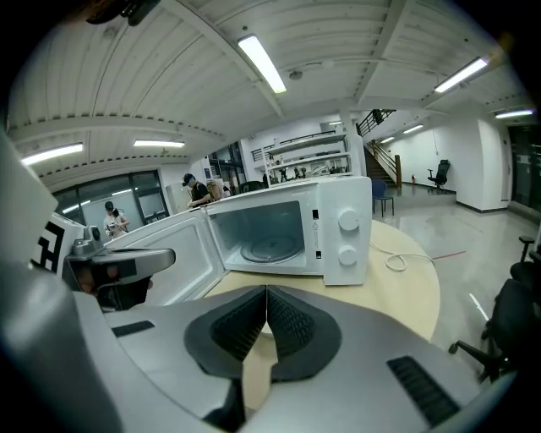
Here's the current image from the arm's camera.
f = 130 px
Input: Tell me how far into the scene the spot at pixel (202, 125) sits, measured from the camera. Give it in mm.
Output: approx. 2550 mm
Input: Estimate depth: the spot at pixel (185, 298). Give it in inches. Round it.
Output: approx. 12 in
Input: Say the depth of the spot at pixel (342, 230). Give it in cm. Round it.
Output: approx. 23 cm
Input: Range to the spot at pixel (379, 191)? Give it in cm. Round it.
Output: approx. 239 cm
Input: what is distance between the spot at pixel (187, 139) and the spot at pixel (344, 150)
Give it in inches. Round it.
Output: approx. 169 in
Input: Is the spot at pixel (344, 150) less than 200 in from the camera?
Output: yes
